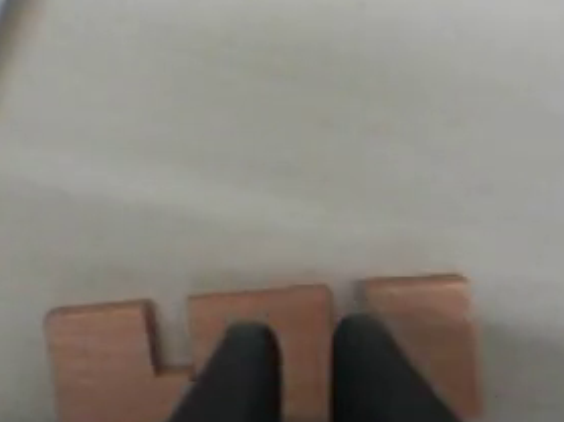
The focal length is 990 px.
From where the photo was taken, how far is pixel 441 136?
174 millimetres

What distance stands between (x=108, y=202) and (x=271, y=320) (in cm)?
3.6

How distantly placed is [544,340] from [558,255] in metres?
0.015

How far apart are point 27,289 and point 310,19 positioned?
7.0cm

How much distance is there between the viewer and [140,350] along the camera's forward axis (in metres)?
0.176

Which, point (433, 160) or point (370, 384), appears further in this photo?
point (433, 160)

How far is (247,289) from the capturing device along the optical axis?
0.585 ft

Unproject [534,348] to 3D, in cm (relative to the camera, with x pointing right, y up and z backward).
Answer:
(4.5, -2.4, -17.9)

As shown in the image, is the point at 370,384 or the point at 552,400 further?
the point at 552,400

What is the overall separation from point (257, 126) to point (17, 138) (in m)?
0.043

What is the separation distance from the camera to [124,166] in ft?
0.578

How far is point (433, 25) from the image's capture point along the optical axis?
0.563ft

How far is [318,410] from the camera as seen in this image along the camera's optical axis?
0.178 meters

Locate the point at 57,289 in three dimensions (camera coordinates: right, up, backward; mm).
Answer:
(-40, -14, -179)

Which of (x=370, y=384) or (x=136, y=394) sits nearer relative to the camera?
(x=370, y=384)

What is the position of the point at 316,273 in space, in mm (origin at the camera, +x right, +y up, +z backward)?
(6, -11, -178)

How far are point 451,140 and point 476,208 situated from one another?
0.042 ft

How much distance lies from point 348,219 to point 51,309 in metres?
0.056

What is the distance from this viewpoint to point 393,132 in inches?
6.86

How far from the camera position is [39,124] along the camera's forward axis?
175 millimetres

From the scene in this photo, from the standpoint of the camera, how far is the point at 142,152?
0.577ft
